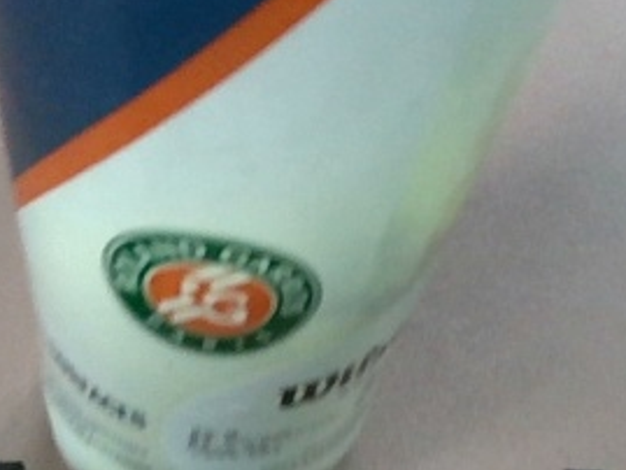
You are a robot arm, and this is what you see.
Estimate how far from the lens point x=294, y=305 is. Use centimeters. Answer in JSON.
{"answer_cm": 13}
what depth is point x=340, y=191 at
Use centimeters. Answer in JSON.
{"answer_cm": 11}
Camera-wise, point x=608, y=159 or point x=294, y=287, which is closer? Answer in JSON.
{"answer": "point x=294, y=287"}
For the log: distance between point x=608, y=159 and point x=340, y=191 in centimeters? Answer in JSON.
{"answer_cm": 22}
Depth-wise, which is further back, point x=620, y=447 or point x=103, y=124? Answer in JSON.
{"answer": "point x=620, y=447"}
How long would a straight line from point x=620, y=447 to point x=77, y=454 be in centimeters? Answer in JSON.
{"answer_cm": 14}
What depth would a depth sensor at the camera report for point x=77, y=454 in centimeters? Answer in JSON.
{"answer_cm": 20}
